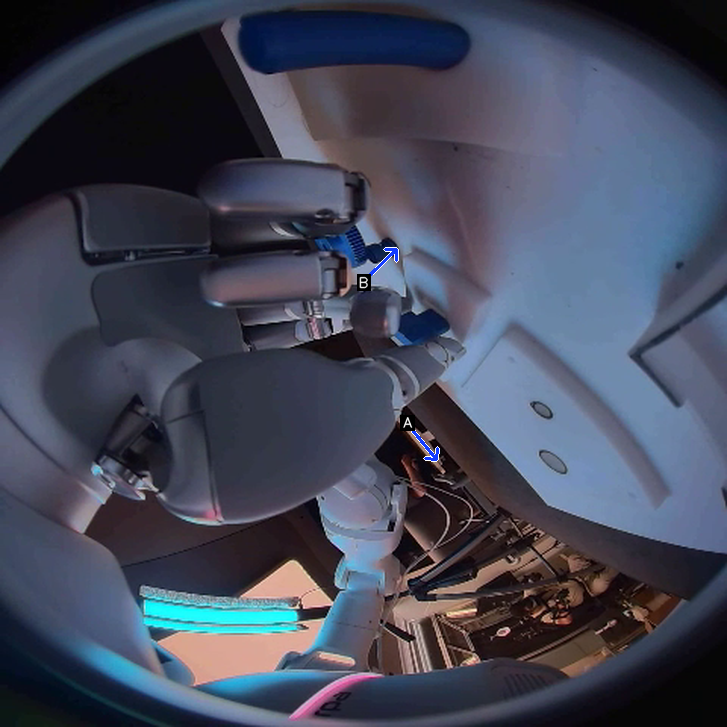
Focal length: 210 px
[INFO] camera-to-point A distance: 53 inches
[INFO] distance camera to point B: 5 inches
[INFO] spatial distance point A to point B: 60 inches
